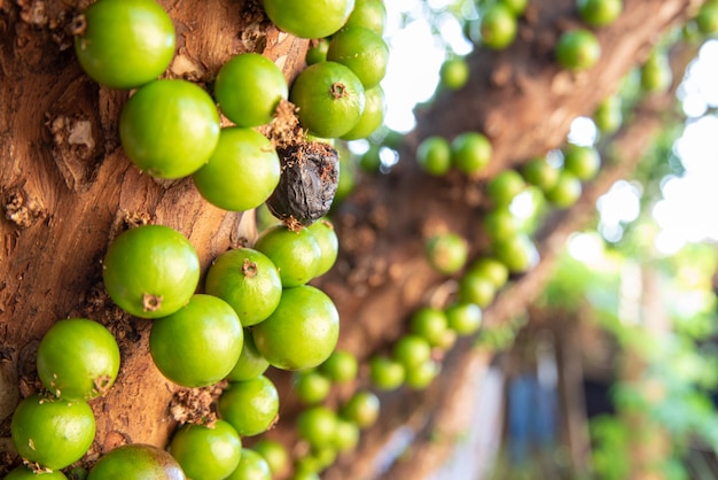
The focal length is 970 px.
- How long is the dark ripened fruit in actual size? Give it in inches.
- 0.7 inches
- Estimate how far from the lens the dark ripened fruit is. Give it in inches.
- 7.6 inches
